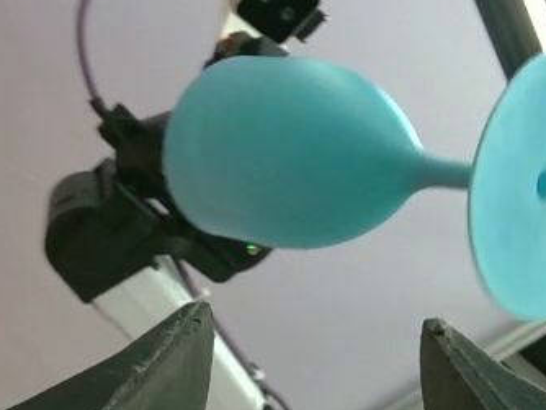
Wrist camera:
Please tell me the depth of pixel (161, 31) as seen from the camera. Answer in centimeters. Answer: I'd estimate 78 centimeters.
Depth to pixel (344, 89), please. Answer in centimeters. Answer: Close to 23 centimeters.
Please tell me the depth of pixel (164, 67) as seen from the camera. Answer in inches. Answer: 31 inches, roughly.
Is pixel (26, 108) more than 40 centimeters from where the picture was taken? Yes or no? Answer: yes
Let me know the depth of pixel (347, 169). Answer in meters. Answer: It's roughly 0.22 meters from the lens.
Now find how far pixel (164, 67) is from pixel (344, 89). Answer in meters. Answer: Looks like 0.59 meters.
